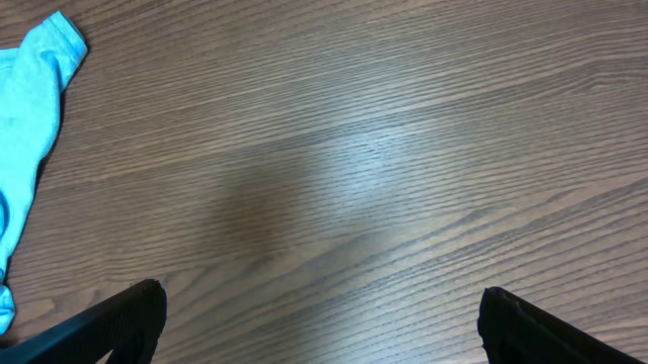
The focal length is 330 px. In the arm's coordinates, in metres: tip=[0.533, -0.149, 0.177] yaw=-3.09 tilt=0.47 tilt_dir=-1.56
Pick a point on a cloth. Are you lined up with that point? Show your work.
Cloth: at (38, 65)
Where the gripper would land: (319, 227)
Offset right in the image: about -0.221 m
Offset up in the image: about 0.127 m
Image right, in the arm's axes = (cos(yaw), sin(yaw)) = (cos(-3.09), sin(-3.09)) = (-0.999, -0.052)
Image up, in the arm's axes = (-sin(yaw), cos(yaw)) = (0.052, -0.999)
Move = offset right * image right + offset up * image up = -0.221 * (-0.999, -0.052) + 0.127 * (0.052, -0.999) = (0.227, -0.115) m
Target = tip + move = (0.533, -0.149) + (0.227, -0.115) = (0.760, -0.264) m
Distance to move = sqrt(0.227^2 + (-0.115)^2) = 0.254 m
Lined up (within 0.02 m)? 0.254 >= 0.02, so no
